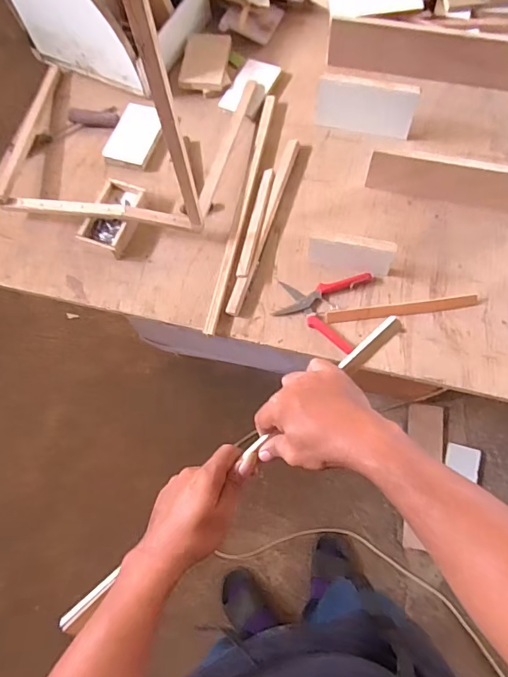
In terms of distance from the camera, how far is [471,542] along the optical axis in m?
0.352

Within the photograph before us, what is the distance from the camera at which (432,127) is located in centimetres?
92.1

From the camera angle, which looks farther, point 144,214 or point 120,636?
point 144,214

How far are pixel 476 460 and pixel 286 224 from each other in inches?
37.28

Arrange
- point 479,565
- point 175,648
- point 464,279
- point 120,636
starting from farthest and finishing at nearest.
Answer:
point 175,648
point 464,279
point 120,636
point 479,565

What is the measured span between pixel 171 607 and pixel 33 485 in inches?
21.79

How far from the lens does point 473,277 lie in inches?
31.77

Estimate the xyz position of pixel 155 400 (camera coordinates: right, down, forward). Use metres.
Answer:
(-0.321, 0.203, 1.504)

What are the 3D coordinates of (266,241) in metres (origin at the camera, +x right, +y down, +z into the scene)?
(0.024, -0.178, 0.846)

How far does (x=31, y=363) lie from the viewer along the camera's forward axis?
1.516 metres

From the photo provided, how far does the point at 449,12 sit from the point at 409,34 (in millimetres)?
157

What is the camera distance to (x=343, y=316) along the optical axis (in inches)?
31.18

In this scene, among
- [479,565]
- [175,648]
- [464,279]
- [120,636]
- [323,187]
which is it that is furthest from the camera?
[175,648]

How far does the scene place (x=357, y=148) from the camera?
91.6 cm

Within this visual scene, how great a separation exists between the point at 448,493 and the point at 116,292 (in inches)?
25.66

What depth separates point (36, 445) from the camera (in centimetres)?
145.6

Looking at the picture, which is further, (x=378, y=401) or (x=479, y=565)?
(x=378, y=401)

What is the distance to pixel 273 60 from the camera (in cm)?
99.9

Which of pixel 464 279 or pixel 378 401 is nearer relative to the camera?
pixel 464 279

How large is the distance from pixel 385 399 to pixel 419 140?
777mm

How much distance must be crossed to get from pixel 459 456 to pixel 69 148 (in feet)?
4.225

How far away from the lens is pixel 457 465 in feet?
4.387

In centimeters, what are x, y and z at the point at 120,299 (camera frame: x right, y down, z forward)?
(-24.2, -7.0, 83.1)
